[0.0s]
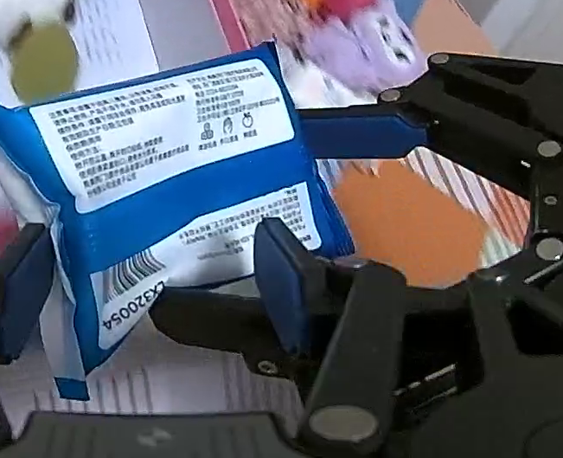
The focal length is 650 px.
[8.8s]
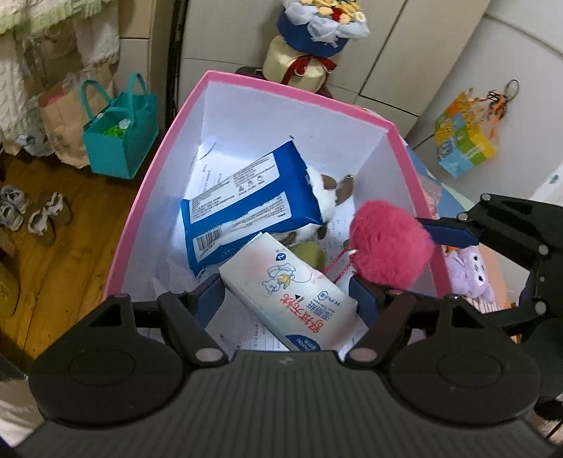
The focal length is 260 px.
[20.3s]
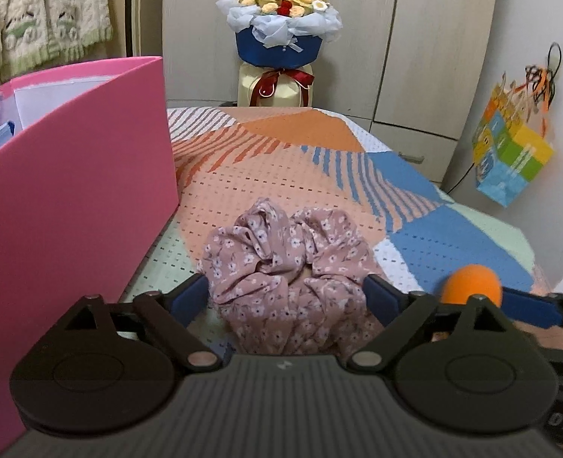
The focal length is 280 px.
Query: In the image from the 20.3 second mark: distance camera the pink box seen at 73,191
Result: 0.090 meters
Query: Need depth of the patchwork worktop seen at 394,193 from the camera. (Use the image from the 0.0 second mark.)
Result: 0.455 meters
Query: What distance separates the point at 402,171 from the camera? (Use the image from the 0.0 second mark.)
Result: 0.468 meters
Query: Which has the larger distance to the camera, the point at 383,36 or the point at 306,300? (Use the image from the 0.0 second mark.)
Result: the point at 383,36
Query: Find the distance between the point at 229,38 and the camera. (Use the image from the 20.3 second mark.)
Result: 0.678 meters
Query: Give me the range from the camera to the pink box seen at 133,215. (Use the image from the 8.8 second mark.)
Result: 0.117 meters
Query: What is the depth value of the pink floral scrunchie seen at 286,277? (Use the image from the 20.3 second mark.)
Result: 0.136 meters
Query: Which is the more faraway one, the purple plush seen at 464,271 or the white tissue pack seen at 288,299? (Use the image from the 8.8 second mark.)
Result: the purple plush
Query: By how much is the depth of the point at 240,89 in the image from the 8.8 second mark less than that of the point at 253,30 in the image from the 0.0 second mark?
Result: 0.225 meters
